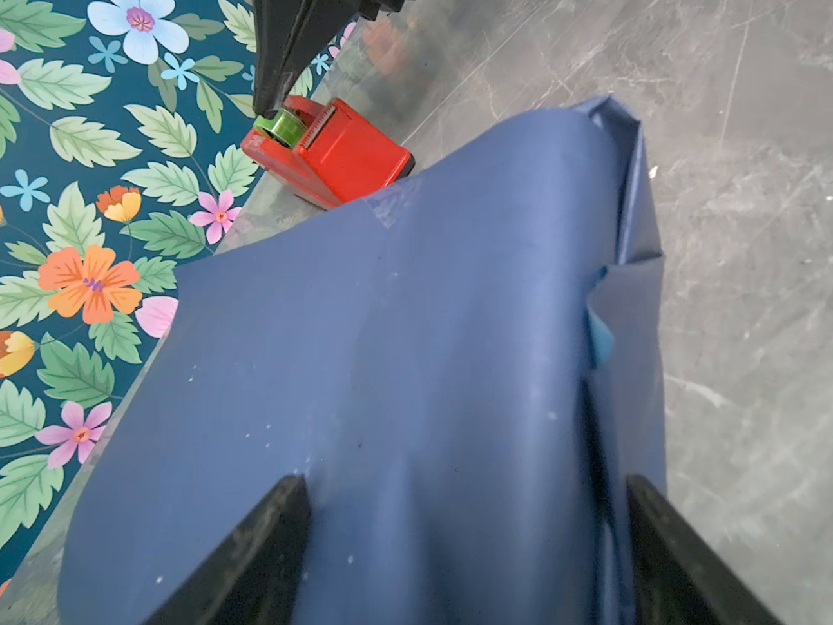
**How far must I translate sideways so my jaws align with the red tape dispenser, in m? Answer in JSON. Count left as positive.**
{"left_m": 0.090}

**Estimate how much forward motion is left before the fingertips draw even with the red tape dispenser. Answer in m. Answer in JSON.**
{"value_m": 0.210}

**how far up or down should you move the gripper, in its own frame, to line up on the red tape dispenser, in m? Answer in JSON. Count up as positive.**
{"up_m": 0.023}

